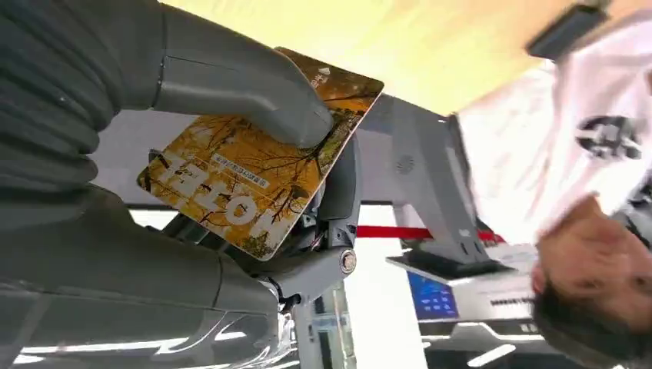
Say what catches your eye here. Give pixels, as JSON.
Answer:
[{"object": "blue screen", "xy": [434, 295]}, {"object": "orange card", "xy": [254, 177]}]

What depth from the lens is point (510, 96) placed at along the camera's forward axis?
0.551m
